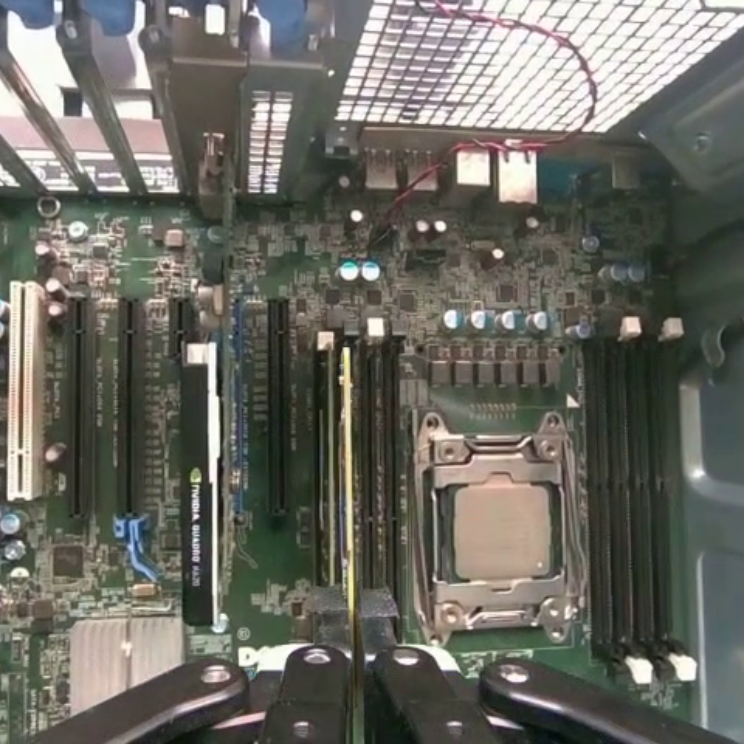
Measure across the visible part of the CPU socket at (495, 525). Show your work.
True size ≈ 8.3 cm
Endpoints: (495, 436), (495, 628)
Apparent size = 628 − 436 = 192 px
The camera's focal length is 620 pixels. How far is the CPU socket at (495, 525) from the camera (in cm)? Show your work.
Distance from the camera = focal length × true size ÷ apparent size = 620 × 8.3 ÷ 192 = 26.8 cm
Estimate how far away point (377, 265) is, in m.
0.264
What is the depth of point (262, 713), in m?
0.104
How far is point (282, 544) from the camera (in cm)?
26.1
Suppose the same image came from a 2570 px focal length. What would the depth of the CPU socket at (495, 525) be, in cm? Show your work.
Distance from the camera = focal length × true size ÷ apparent size = 2570 × 8.3 ÷ 192 = 111.1 cm
